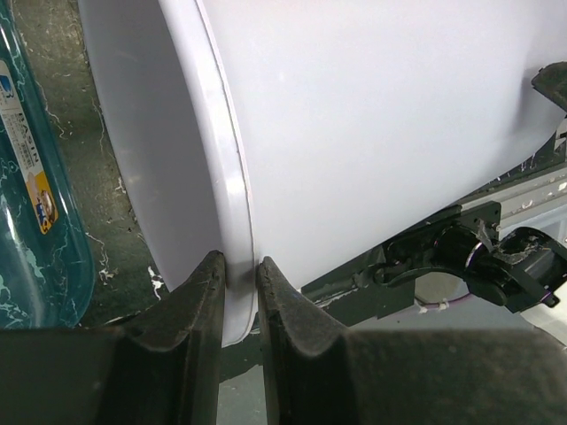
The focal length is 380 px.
Compute the depth of pixel 38,64 in camera coordinates. Answer in millimetres. No need to be exact. Tell me briefly.
About 282 mm.
closer to camera: pixel 302,20 or pixel 217,316? Tell me briefly.
Pixel 217,316 sits closer.
Could you work out the distance between pixel 362,205 and pixel 302,20? Answer in millimetres. No need to be exact. Tell me briefly.
~82 mm
